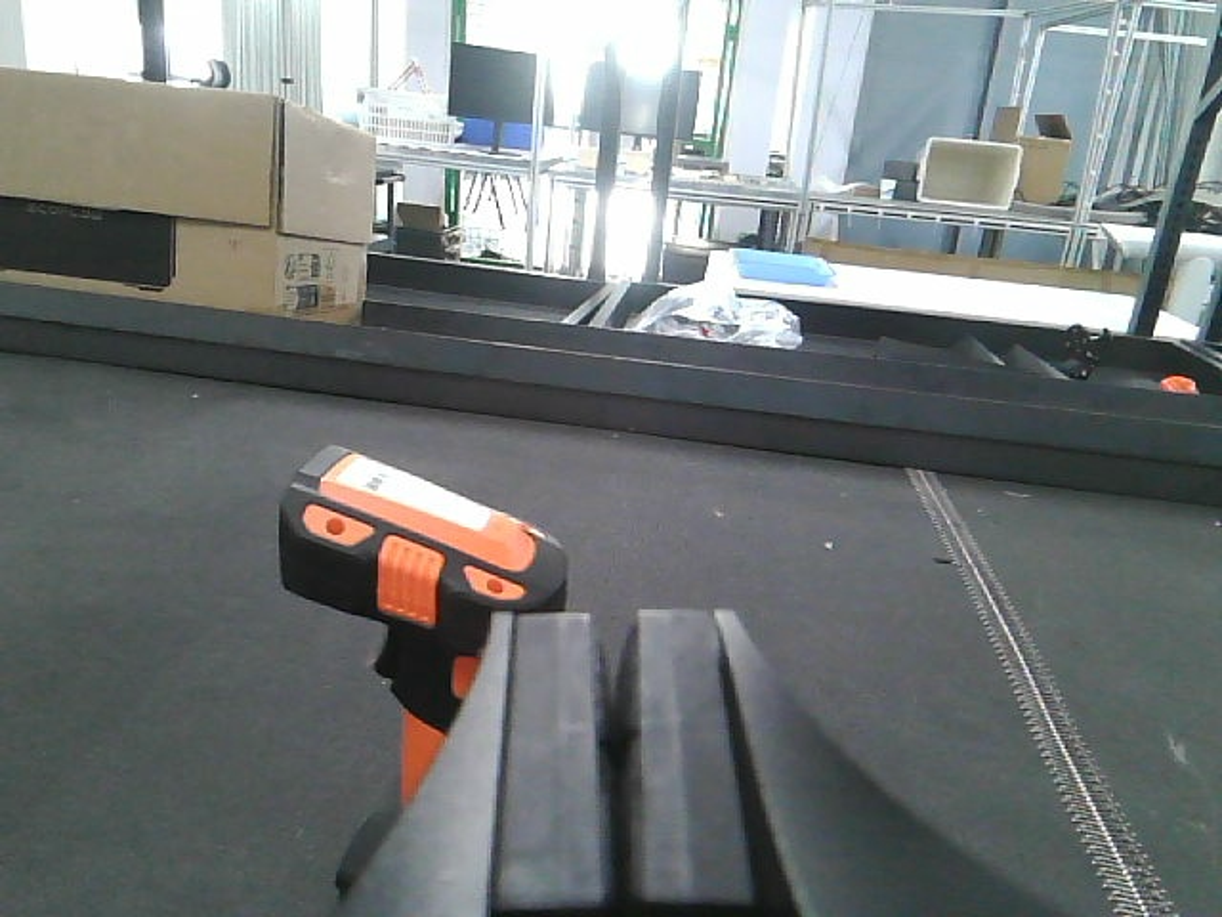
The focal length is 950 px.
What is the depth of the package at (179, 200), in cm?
98.6
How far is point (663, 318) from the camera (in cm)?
169.3
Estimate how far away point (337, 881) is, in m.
0.386
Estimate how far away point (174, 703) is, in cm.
50.4
